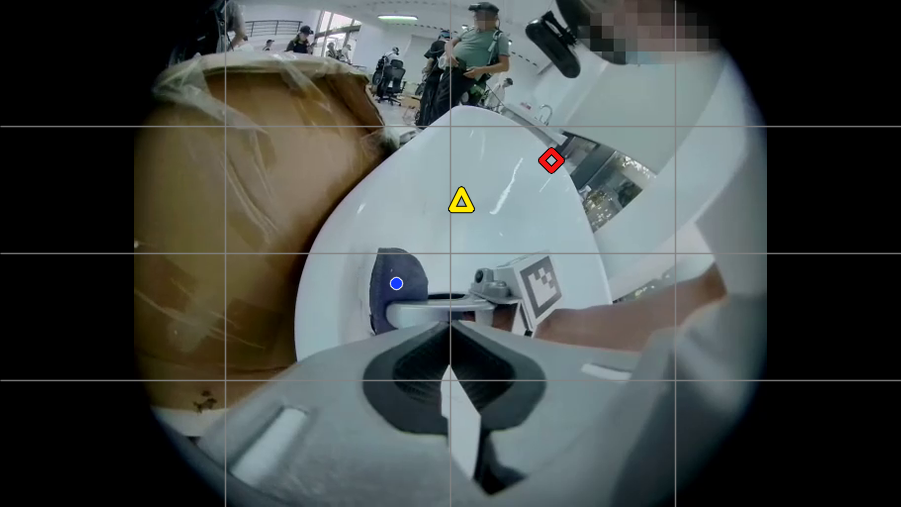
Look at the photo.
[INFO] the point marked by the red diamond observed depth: 687 mm
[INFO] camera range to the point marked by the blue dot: 150 mm
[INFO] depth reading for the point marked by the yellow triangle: 849 mm
